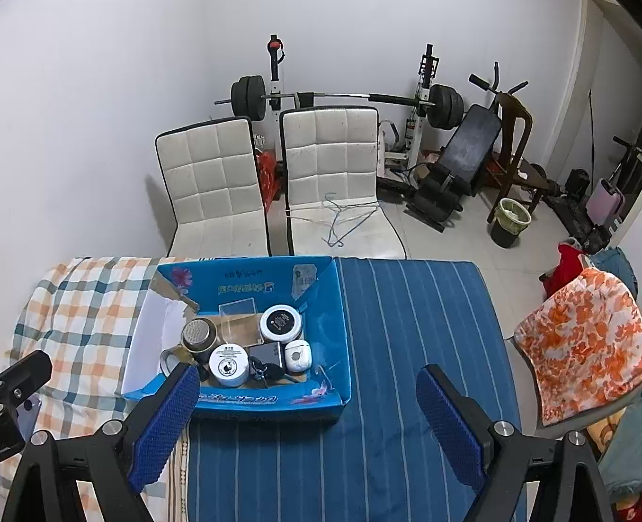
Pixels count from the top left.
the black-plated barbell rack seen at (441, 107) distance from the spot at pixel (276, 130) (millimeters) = 1138
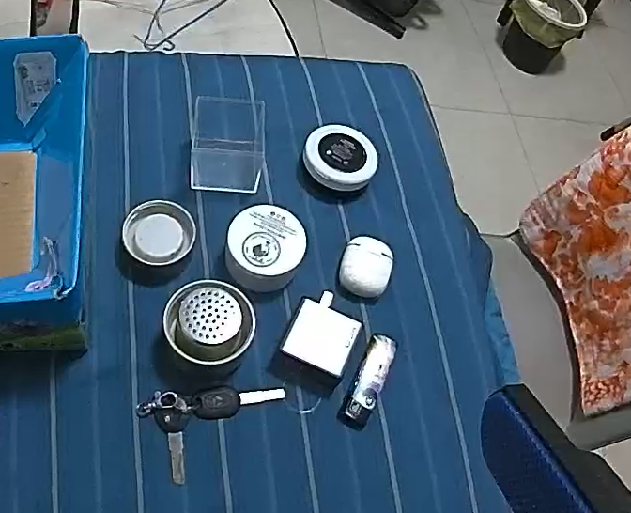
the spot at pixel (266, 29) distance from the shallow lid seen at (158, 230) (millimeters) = 722
